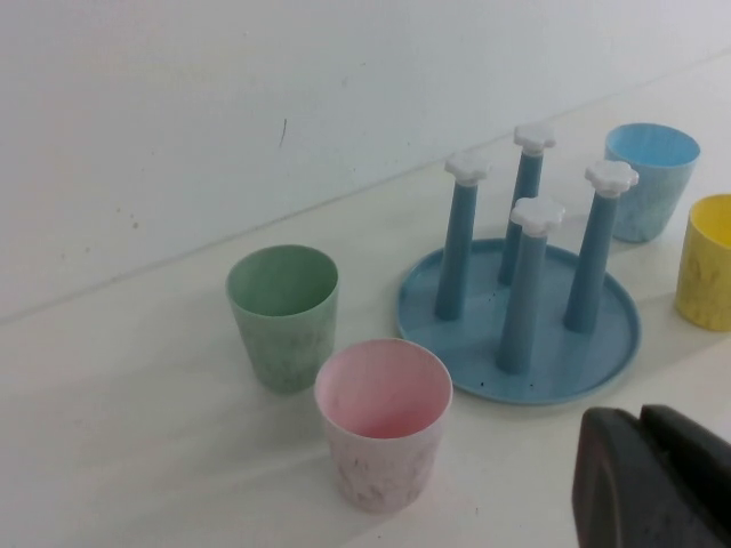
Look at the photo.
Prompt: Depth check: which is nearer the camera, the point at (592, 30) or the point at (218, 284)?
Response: point at (218, 284)

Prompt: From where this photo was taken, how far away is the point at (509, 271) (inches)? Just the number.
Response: 23.0

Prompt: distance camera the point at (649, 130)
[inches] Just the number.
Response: 24.5

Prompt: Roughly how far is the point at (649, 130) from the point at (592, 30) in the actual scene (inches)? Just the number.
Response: 8.8

